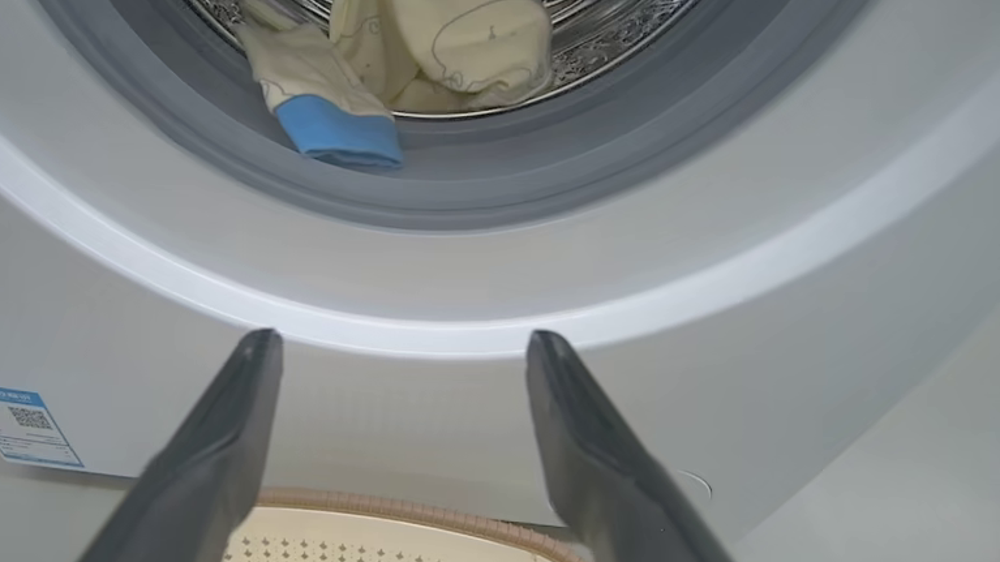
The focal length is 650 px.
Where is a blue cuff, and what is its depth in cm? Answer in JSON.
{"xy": [344, 138], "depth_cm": 29.1}
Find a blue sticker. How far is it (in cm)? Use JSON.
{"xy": [14, 419], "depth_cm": 39.7}
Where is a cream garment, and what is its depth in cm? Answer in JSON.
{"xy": [437, 18], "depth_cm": 34.2}
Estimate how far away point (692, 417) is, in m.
0.39
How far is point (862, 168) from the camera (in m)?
0.28
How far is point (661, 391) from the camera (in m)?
0.37
